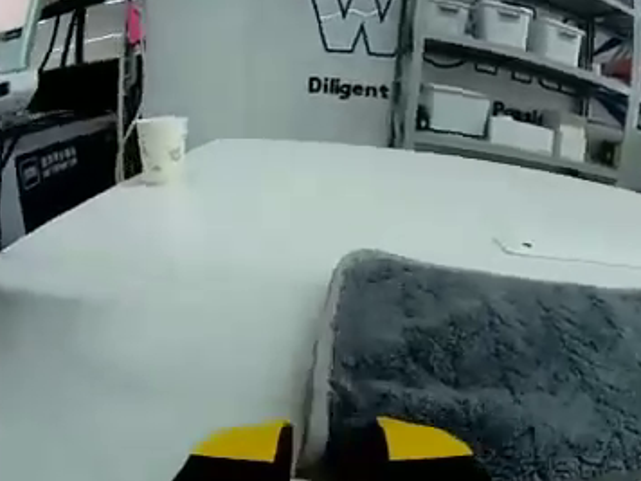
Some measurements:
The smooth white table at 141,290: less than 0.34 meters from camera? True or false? true
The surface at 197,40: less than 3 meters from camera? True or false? true
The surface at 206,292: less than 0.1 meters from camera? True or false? false
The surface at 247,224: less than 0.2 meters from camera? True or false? false
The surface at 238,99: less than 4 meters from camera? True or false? true
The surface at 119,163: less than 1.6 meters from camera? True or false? false
